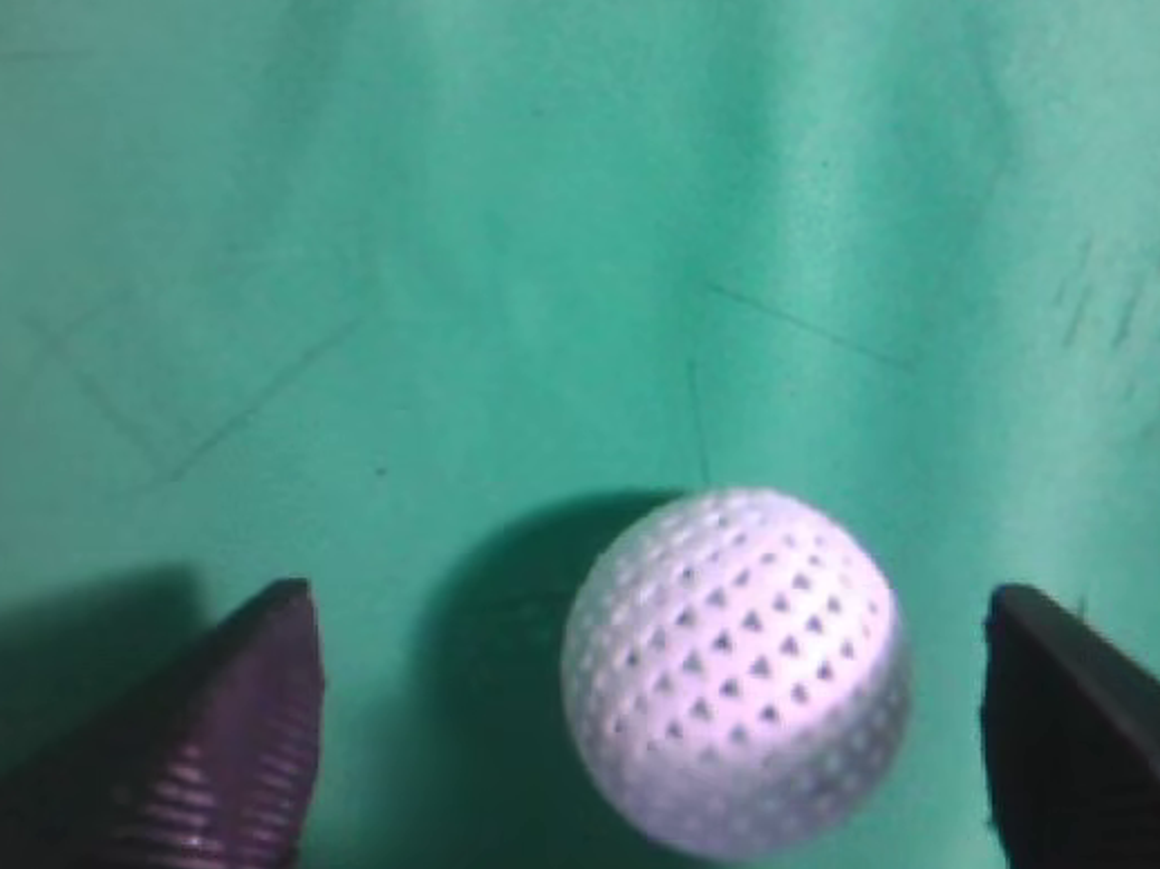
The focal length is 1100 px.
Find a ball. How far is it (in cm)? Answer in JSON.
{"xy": [737, 670], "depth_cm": 11.4}
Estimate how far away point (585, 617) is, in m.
0.127
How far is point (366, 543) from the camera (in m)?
0.153
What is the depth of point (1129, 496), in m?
0.152
